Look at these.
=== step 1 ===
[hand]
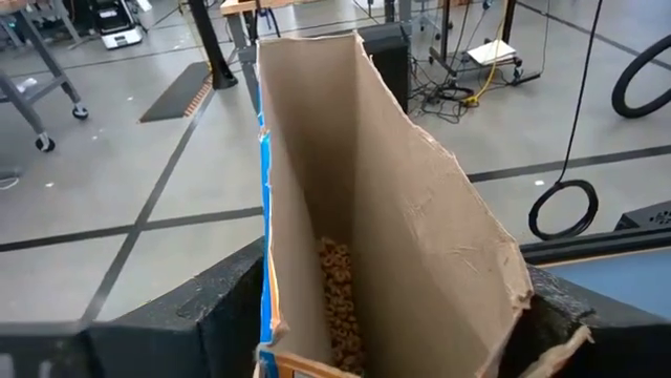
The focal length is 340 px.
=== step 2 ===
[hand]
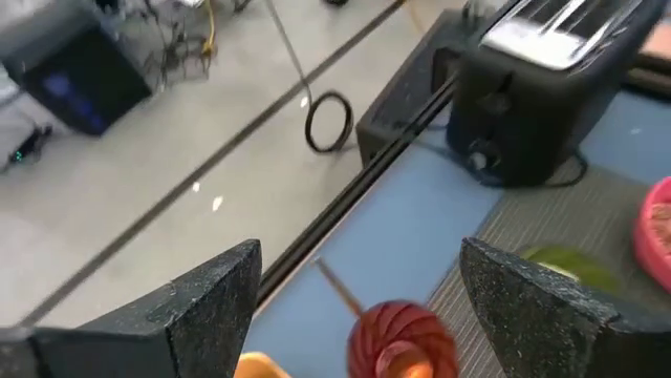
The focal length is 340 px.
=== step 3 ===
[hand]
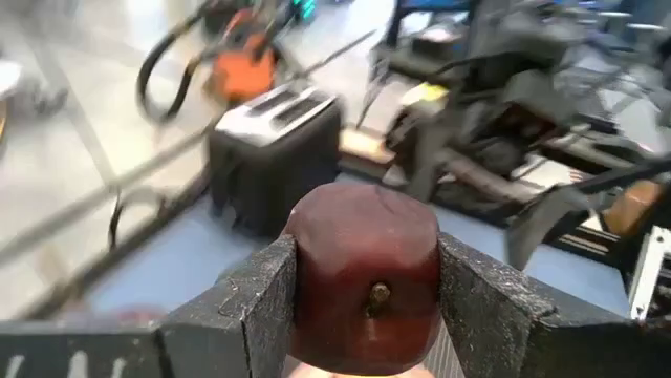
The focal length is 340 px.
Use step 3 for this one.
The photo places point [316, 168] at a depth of 0.57 metres.
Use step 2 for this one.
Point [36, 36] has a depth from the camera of 1.65 metres.
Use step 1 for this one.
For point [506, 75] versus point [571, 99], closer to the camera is point [571, 99].
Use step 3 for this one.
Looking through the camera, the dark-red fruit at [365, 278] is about 0.09 metres away.
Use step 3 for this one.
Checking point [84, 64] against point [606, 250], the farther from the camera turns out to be point [84, 64].
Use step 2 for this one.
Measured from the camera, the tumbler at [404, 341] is 0.27 metres away.
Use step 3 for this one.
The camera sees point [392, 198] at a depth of 0.11 metres.
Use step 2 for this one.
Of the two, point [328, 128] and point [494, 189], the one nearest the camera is point [494, 189].
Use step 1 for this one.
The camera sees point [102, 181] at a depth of 2.25 metres.
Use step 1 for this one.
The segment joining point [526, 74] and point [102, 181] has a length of 3.23 metres.
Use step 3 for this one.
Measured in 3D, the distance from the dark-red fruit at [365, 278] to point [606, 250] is 0.71 metres.
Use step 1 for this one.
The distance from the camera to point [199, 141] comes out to 2.51 metres.
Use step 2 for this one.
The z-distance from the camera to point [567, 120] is 0.34 metres.
